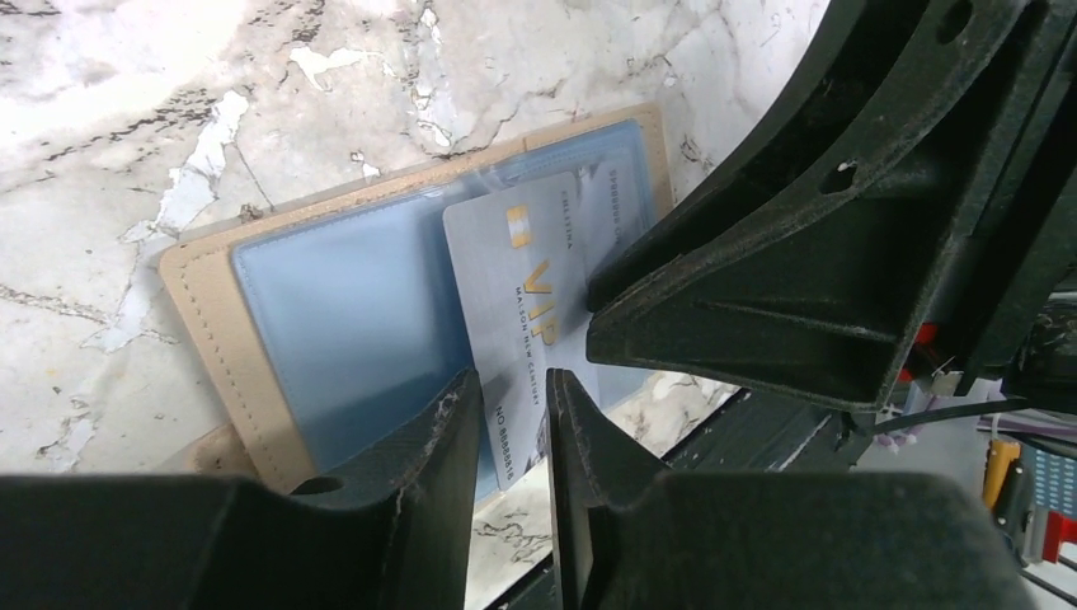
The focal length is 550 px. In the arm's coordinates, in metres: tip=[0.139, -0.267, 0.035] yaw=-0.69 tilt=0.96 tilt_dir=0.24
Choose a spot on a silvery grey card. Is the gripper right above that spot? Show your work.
Silvery grey card: at (513, 234)
Where the gripper would land: (485, 369)
Offset right in the picture ≈ 0.012 m
Offset up in the picture ≈ 0.039 m
Picture right, in the arm's axes = (cos(yaw), sin(yaw)) = (cos(-0.69), sin(-0.69)) = (0.771, -0.637)
Picture up, in the arm's axes = (-sin(yaw), cos(yaw)) = (0.637, 0.771)
Move = offset right · picture right + offset up · picture up = 0.012 · (0.771, -0.637) + 0.039 · (0.637, 0.771) = (0.034, 0.022) m
New position = tip + move = (0.139, -0.267) + (0.034, 0.022) = (0.173, -0.245) m
Distance to move = √(0.034² + 0.022²) = 0.040 m
Lined up (within 0.02 m)? 0.040 ≥ 0.02, so no
